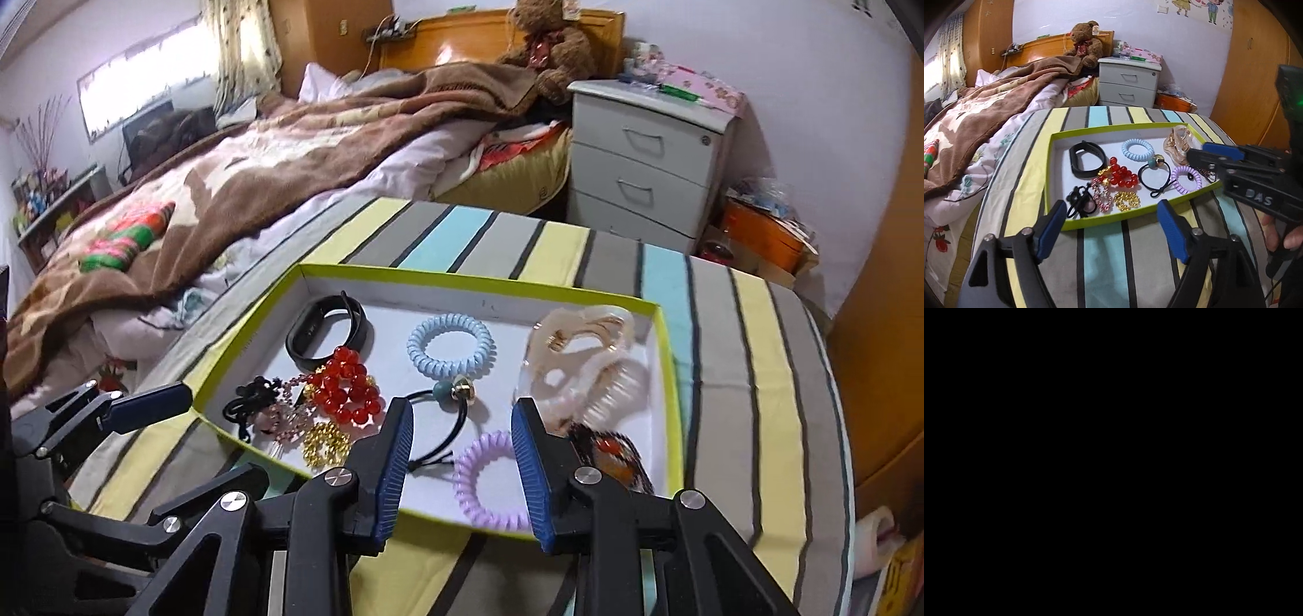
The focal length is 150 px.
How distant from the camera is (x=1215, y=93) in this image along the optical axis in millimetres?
1016

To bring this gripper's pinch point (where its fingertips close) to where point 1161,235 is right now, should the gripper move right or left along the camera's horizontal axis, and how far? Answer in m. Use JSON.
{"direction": "right", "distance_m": 0.059}

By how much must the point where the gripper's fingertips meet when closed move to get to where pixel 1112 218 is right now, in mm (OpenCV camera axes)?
(1, 23, 14)

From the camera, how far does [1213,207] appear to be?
0.18m

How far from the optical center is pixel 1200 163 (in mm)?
126

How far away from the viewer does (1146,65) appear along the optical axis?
2.390 ft

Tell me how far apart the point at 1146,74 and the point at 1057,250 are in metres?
0.94

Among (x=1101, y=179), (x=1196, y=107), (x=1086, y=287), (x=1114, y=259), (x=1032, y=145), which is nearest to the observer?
(x=1086, y=287)

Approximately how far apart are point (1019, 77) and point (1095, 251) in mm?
1199

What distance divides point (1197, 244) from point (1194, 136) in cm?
26.3

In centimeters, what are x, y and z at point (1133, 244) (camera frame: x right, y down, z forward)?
(2.4, 9.2, 14.4)

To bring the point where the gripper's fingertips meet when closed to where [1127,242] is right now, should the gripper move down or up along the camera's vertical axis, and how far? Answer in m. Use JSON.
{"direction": "down", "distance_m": 0.055}

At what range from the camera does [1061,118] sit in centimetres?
32.2

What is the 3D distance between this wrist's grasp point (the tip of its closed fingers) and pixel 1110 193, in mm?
57

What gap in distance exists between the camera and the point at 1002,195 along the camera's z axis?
16.7 centimetres

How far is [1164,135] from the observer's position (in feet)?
0.93

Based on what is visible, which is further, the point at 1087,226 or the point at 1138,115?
the point at 1138,115

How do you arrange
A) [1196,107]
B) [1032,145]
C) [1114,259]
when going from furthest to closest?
[1196,107], [1032,145], [1114,259]

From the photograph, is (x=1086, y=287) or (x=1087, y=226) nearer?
(x=1086, y=287)

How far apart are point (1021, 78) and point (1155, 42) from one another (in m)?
1.11

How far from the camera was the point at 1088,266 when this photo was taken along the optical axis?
123 millimetres

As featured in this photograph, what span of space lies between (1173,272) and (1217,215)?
0.11 m

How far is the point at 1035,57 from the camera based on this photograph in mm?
1160

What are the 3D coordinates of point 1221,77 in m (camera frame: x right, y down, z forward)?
(1.025, -0.793, 0.887)

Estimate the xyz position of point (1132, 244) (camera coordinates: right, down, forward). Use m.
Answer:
(0.024, 0.092, 0.144)

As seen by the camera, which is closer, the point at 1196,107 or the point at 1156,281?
the point at 1156,281

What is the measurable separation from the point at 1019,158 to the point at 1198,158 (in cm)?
26.7
